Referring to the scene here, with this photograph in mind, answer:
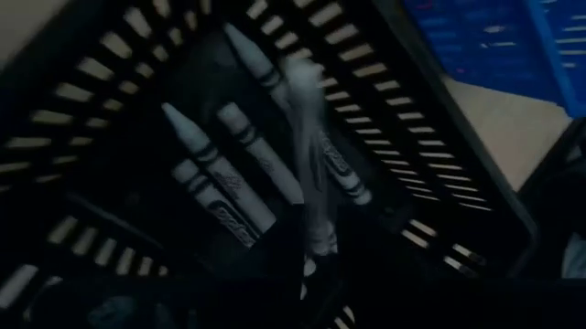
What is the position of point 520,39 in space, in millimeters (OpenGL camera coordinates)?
(72, 40, -93)

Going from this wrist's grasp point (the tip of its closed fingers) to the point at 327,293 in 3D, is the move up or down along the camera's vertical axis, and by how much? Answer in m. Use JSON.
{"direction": "down", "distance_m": 0.044}

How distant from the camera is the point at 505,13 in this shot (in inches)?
3.51

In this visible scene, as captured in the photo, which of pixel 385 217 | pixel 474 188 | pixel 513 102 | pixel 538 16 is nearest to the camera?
pixel 538 16

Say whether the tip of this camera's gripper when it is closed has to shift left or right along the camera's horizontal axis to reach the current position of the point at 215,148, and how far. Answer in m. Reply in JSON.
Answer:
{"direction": "left", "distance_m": 0.039}

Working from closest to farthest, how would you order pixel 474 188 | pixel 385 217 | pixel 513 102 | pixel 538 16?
pixel 538 16
pixel 474 188
pixel 385 217
pixel 513 102

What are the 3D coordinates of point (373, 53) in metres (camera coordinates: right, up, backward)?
(0.022, 0.032, -0.082)

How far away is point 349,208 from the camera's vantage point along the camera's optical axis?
0.326 feet

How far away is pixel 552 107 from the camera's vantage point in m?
0.191

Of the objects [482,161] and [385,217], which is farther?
[385,217]

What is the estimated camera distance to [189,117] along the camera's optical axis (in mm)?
106

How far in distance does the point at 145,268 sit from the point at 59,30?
3.11 inches

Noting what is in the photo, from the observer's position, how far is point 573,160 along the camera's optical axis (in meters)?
0.202

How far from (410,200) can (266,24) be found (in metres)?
0.104

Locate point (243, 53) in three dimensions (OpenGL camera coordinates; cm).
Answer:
(-1.8, 4.1, -10.5)

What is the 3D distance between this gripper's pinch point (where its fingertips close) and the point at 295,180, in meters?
0.021

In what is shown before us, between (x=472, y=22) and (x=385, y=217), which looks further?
(x=385, y=217)

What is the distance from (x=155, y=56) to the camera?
0.300ft

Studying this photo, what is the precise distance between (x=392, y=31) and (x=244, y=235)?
3.57 inches

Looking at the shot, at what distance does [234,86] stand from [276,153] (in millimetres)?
30

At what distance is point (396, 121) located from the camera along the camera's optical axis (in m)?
0.100

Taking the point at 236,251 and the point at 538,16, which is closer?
the point at 538,16

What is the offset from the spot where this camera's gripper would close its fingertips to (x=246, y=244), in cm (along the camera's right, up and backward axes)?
(-3.0, -1.3, -1.4)

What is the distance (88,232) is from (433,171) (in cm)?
12.2

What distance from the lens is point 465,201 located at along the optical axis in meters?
0.117

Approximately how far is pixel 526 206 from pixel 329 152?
16.0 centimetres

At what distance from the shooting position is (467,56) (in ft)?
0.388
